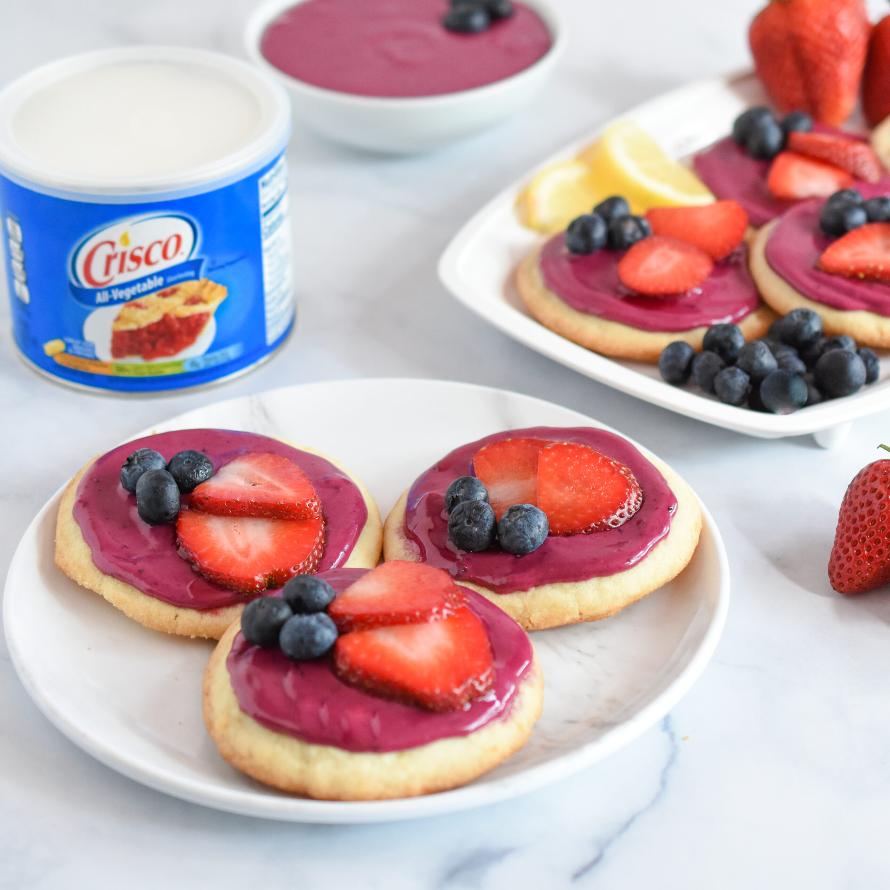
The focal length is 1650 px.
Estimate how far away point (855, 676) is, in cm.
47.0
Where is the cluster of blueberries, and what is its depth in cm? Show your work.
Location: (773, 364)
Edge pixels: (658, 366), (878, 364)
Apparent span = √((878 − 658)² + (366 − 364)²) = 220 px
Actual span ≈ 7.3 cm
Depth = focal length × actual span ÷ apparent span = 1650 × 7.3 ÷ 220 = 54.8 cm
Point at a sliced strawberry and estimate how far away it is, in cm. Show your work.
Location: (421, 661)
Edge pixels: (334, 658), (492, 661)
Apparent span = √((492 − 334)² + (661 − 658)²) = 158 px
Actual span ≈ 3.9 cm
Depth = focal length × actual span ÷ apparent span = 1650 × 3.9 ÷ 158 = 40.7 cm
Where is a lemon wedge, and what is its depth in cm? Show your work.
Location: (640, 170)
Edge pixels: (585, 148), (711, 202)
Apparent span = √((711 − 585)² + (202 − 148)²) = 137 px
Actual span ≈ 5.5 cm
Depth = focal length × actual span ÷ apparent span = 1650 × 5.5 ÷ 137 = 66.2 cm
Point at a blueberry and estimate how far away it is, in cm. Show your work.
Location: (307, 636)
Edge pixels: (280, 646), (336, 625)
Apparent span = √((336 − 280)² + (646 − 625)²) = 60 px
Actual span ≈ 1.5 cm
Depth = focal length × actual span ÷ apparent span = 1650 × 1.5 ÷ 60 = 41.2 cm
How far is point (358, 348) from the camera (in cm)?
61.7
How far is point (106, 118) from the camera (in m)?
0.547
